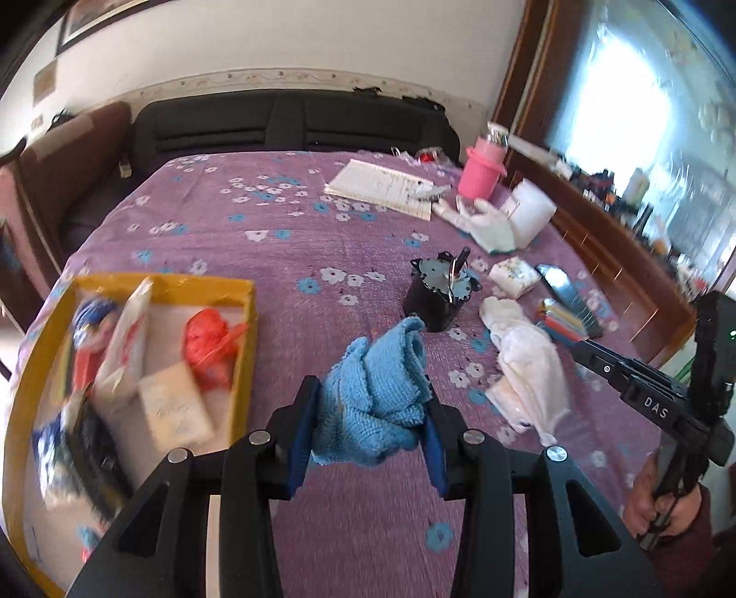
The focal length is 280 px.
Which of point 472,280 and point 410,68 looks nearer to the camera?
point 472,280

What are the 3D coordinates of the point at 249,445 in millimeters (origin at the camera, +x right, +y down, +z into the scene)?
(-33, 38, 68)

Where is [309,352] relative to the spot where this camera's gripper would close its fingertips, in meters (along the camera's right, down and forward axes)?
(-0.049, 0.003, 0.110)

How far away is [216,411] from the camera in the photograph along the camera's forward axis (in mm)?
180

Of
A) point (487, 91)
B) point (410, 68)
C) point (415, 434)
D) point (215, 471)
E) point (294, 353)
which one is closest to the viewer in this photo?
point (215, 471)

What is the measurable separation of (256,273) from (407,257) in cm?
18.8

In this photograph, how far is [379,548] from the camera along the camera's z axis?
140 mm

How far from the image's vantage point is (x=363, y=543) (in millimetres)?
141

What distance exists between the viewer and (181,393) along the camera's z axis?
166 mm

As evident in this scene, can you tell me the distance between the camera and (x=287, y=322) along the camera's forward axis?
0.257 m

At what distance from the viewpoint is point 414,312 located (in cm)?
28.0

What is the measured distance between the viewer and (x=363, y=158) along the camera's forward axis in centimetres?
58.8

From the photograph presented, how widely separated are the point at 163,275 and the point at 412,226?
35.0cm

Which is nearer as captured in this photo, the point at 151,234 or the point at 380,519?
the point at 380,519

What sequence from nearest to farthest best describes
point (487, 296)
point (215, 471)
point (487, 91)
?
point (215, 471), point (487, 296), point (487, 91)

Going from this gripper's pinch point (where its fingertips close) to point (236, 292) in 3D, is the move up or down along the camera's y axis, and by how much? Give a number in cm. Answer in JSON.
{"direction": "up", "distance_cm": 5.0}

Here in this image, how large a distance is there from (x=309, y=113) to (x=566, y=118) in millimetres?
1396

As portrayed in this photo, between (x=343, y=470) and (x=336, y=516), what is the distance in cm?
3.6

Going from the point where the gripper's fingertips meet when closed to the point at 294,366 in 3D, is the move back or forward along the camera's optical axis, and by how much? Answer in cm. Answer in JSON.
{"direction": "forward", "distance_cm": 9.7}

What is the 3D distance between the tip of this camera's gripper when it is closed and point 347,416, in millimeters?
38

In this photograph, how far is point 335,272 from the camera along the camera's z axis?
306 mm

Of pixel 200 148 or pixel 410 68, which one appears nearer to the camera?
pixel 200 148

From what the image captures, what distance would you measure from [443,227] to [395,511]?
40.8 centimetres

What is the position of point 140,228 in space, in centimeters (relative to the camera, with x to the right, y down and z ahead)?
(-33.9, -12.0, 31.1)

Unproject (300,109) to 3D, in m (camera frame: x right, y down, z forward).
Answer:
(-0.326, -0.991, 1.119)

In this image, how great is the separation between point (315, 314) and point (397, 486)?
0.171 metres

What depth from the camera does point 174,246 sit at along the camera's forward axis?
0.930ft
